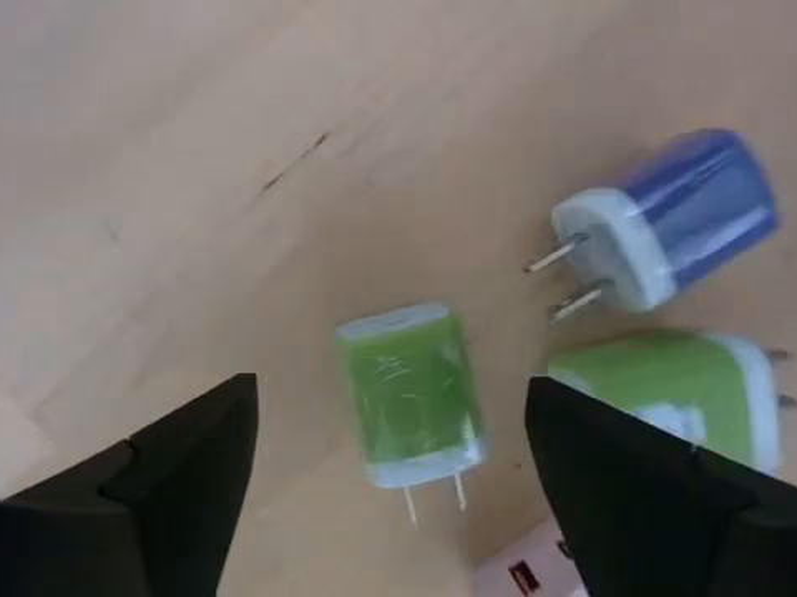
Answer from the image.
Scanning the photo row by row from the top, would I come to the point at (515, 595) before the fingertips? no
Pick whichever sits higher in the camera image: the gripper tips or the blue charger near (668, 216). the blue charger near (668, 216)
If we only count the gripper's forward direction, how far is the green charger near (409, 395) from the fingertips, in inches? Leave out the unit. 0.6
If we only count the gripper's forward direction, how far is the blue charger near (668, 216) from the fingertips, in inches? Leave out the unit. 0.5
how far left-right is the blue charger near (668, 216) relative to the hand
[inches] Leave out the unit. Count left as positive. -2.3
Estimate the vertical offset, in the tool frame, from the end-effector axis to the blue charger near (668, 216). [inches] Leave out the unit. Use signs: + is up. 1.4
